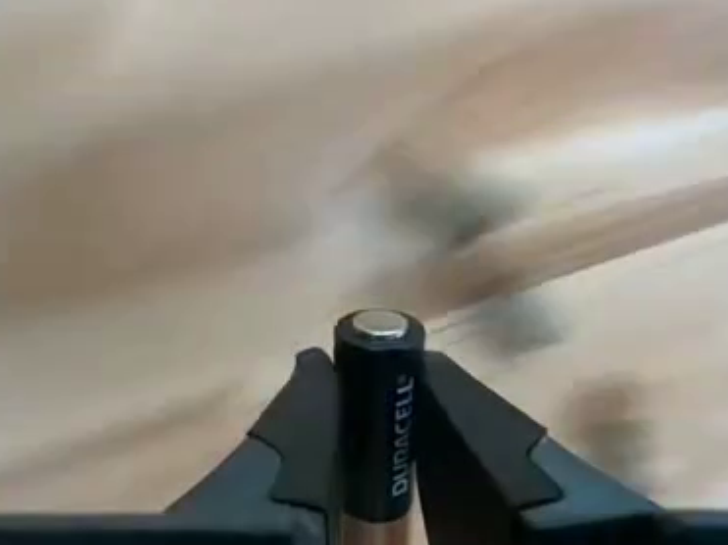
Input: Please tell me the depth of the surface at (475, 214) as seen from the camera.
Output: 8.4 inches
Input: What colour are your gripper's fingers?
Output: My gripper's fingers are black and dark grey.
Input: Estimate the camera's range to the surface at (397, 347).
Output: 3.7 inches
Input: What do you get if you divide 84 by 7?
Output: Twelve
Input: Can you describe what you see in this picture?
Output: My dark gripper is holding a Duracell battery upright between its fingers, in front of a blurry, light brown background with some indistinct greyish shapes.
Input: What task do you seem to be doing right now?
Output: Picking up and moving a battery
